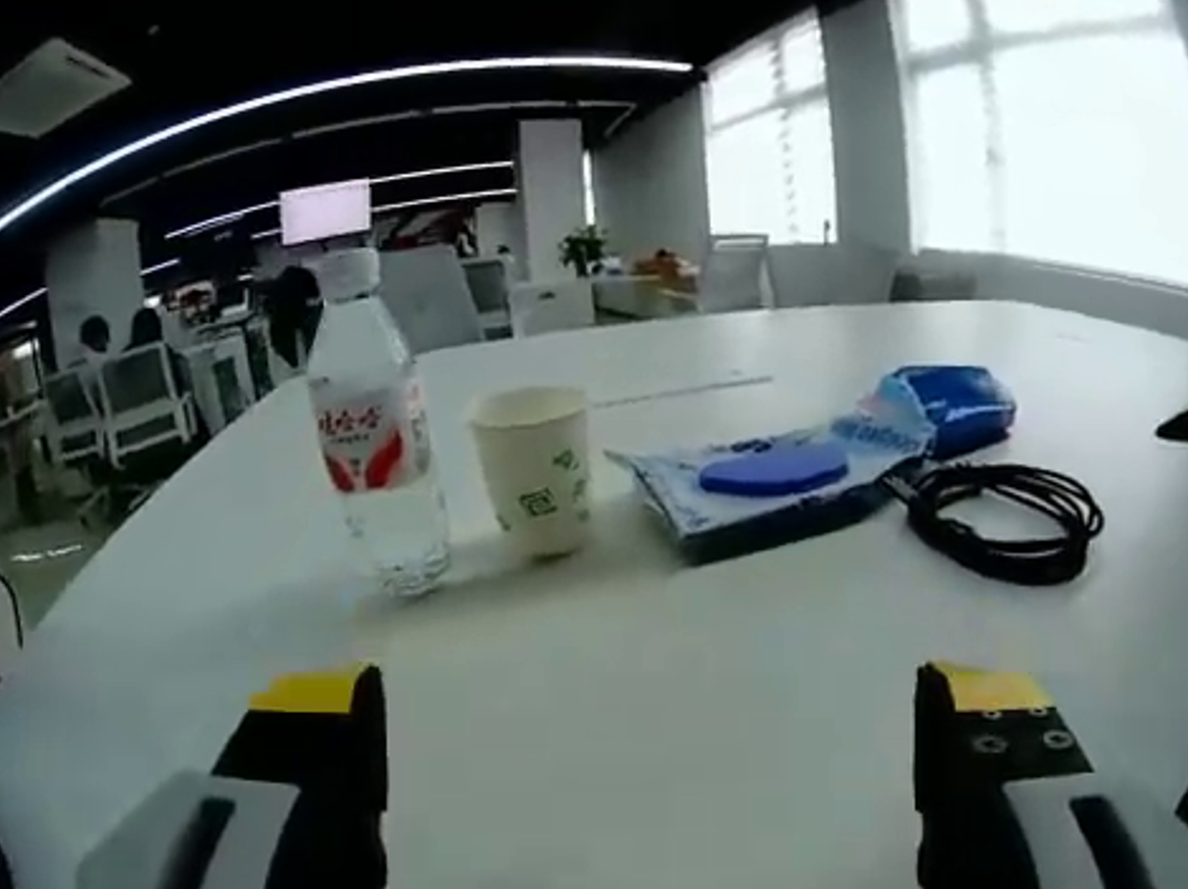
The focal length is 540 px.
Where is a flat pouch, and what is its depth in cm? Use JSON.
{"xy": [767, 483], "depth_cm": 32.2}
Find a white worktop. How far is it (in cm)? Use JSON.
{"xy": [673, 668], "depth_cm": 20.8}
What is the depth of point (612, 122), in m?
5.84
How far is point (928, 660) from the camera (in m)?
0.19
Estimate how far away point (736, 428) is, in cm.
48.6
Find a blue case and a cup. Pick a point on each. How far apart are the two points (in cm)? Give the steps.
Blue case: pixel (946, 402), depth ≈ 42.5 cm
Cup: pixel (534, 471), depth ≈ 26.4 cm
Gap across the image ≈ 31.7 cm
Depth gap = 42.5 - 26.4 = 16.1 cm
Distance = sqrt(gap across the image^2 + depth gap^2) = sqrt(31.7^2 + 16.1^2) = 35.6 cm
